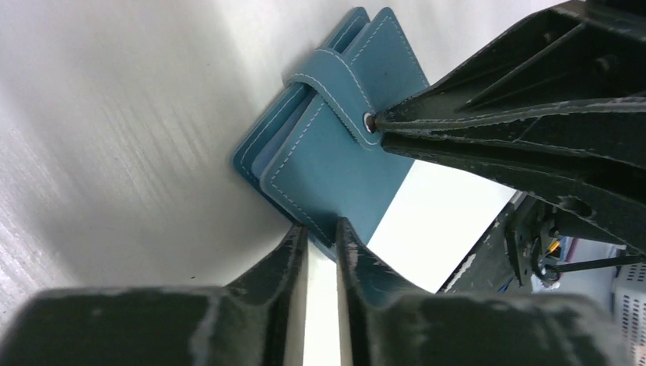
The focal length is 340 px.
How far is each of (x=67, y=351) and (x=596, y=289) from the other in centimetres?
70.8

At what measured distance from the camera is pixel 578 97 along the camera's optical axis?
10.8 cm

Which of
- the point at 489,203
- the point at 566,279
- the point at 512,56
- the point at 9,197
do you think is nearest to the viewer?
the point at 9,197

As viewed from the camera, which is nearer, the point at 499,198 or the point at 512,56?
the point at 512,56

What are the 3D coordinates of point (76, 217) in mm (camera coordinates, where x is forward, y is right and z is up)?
(102, -75, -11)

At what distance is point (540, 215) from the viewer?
0.326 meters

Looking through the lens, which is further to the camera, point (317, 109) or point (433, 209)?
point (433, 209)

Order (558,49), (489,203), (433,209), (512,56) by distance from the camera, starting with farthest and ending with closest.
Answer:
(489,203) > (433,209) > (512,56) > (558,49)

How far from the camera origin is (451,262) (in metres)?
0.246

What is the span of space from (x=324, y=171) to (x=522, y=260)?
10.41 inches

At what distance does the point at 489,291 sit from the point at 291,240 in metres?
0.243

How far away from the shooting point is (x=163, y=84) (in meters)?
0.114

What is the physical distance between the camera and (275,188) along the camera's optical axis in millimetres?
123

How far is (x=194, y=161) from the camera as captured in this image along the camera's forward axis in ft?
0.404

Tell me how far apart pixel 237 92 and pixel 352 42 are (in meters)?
0.054

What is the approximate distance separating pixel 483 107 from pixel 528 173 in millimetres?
29

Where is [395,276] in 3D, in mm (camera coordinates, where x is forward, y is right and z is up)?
(85, 18, -24)

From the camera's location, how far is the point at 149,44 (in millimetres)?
111

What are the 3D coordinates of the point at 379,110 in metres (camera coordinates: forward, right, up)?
(0.156, 0.026, 0.034)

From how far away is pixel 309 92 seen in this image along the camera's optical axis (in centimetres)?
14.2

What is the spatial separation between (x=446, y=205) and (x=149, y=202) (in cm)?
18.9

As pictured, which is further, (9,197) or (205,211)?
(205,211)

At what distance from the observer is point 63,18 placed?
0.316ft
